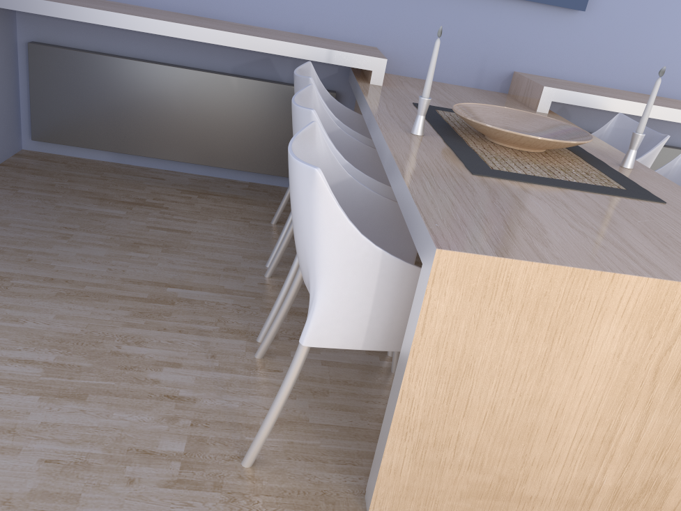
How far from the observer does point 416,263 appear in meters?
2.90

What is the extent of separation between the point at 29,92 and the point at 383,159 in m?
2.22

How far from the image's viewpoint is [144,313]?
6.97 ft

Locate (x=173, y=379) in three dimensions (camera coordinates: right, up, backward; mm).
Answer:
(-496, -368, -1830)

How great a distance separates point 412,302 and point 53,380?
108 centimetres

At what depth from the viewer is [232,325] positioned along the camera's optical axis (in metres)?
2.15

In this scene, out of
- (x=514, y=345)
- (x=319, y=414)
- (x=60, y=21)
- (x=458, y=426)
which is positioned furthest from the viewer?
(x=60, y=21)

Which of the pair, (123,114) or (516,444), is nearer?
(516,444)

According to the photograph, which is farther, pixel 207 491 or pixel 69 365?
pixel 69 365

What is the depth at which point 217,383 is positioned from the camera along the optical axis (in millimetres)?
1849

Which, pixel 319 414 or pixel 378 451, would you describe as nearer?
pixel 378 451

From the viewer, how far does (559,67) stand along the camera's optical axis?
337 cm

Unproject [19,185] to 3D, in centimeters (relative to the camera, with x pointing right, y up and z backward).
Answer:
(-153, 33, -294)

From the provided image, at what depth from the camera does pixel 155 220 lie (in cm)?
284

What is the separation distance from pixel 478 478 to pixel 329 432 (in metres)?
0.46

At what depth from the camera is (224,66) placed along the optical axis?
3268 mm

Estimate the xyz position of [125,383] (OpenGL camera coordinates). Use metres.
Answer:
(-0.62, -0.37, -1.78)

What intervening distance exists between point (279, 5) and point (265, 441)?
91.5 inches

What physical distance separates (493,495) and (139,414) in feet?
3.09

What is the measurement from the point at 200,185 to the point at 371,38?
3.93ft

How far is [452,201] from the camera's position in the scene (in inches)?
58.1

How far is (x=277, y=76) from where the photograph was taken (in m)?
3.30

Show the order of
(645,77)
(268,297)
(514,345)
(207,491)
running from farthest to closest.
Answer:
1. (645,77)
2. (268,297)
3. (207,491)
4. (514,345)
